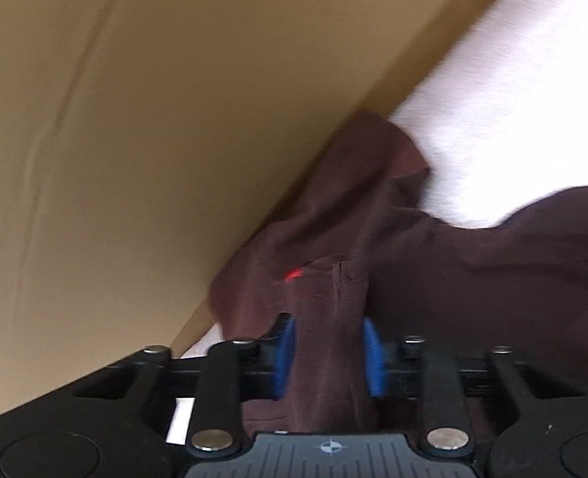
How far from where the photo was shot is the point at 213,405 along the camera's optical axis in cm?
6.9

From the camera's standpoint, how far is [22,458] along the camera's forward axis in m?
0.05

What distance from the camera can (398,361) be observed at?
0.09 m

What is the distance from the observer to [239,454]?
55 millimetres

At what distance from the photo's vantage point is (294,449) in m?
0.06

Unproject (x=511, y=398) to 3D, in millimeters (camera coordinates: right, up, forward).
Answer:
(41, -31, 64)

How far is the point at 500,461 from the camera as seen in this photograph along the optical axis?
0.158 ft

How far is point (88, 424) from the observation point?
0.06 meters

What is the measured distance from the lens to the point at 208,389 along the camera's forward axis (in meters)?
0.07

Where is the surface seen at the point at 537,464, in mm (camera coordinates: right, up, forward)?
(37, -35, 46)

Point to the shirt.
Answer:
(562, 266)

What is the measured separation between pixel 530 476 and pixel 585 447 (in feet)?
0.04

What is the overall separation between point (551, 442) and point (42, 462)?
0.08m
